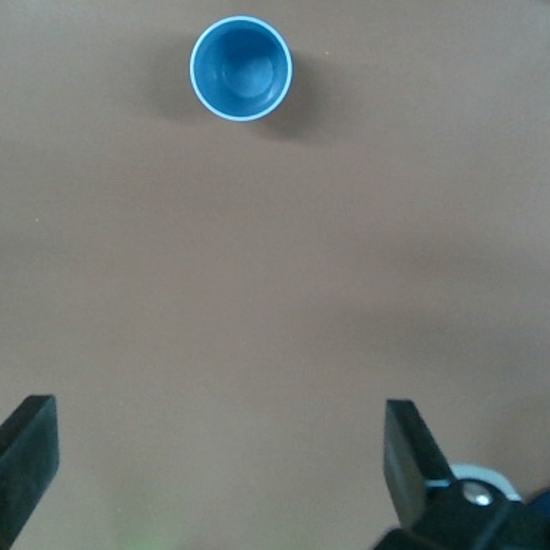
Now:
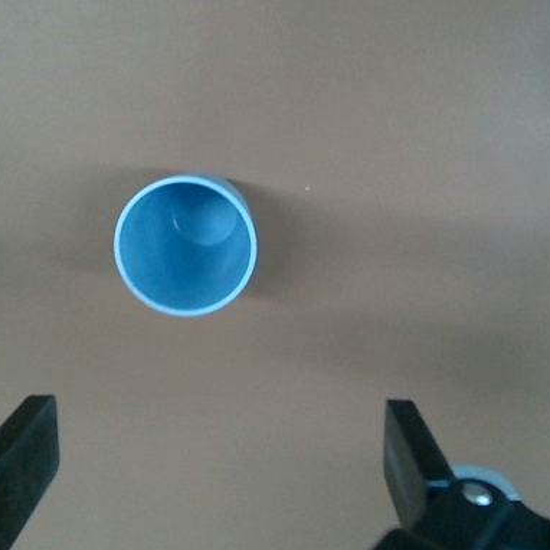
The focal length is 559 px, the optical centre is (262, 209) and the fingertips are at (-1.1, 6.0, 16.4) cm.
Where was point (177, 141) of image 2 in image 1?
[231, 10]
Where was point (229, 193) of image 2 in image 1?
[275, 31]
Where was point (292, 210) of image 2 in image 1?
[315, 70]
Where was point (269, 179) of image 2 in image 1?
[299, 43]
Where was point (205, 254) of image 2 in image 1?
[248, 100]
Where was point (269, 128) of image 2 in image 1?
[300, 3]
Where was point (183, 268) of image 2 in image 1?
[233, 102]
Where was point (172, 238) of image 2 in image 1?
[223, 85]
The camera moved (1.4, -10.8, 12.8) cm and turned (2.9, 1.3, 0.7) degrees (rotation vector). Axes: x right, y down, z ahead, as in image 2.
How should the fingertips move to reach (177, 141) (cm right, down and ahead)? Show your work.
In image 1: (231, 10)
Lens distortion: small
Without the rotation = (231, 10) rotated by (-2.9, -1.3, -0.7) degrees = (217, 42)
Disparity in y = 42 - 141 = -99 px
Pixels from centre = 42 - 209 = -167 px
Depth = (focal length * move down - pixels from centre * move ahead) / disparity = (559 * (-10.8) - (-167) * 12.8) / (-99) = (-6037.2 - (-2137.6)) / (-99) = -3899.6 / (-99) = 39.4 cm
Right of the camera = (x - centre x) * depth / focal length = (177 - 262) * 39.4 / 559 = -6.0 cm
Down from the camera = (y - centre y) * depth / focal length = (141 - 209) * 39.4 / 559 = -4.8 cm
From the fingertips = (right, down, depth) - fingertips = (-6.0, -4.8, 39.4) - (-1.1, 6.0, 16.4) = (-4.9, -10.8, 23.0) cm
Would closing now pinch that exact spot? no
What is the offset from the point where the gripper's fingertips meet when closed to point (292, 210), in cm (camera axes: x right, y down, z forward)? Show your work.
In image 1: (315, 70)
Lens distortion: small
Without the rotation = (315, 70) rotated by (-2.9, -1.3, -0.7) degrees = (300, 99)
Disparity in y = 99 - 210 = -111 px
Pixels from centre = 99 - 209 = -110 px
Depth = (focal length * move down - pixels from centre * move ahead) / disparity = (559 * (-10.8) - (-110) * 12.8) / (-111) = (-6037.2 - (-1408)) / (-111) = -4629.2 / (-111) = 41.7 cm
Right of the camera = (x - centre x) * depth / focal length = (292 - 262) * 41.7 / 559 = 2.2 cm
Down from the camera = (y - centre y) * depth / focal length = (210 - 209) * 41.7 / 559 = 0.1 cm
From the fingertips = (right, down, depth) - fingertips = (2.2, 0.1, 41.7) - (-1.1, 6.0, 16.4) = (3.3, -5.9, 25.3) cm
Would closing now pinch that exact spot? no
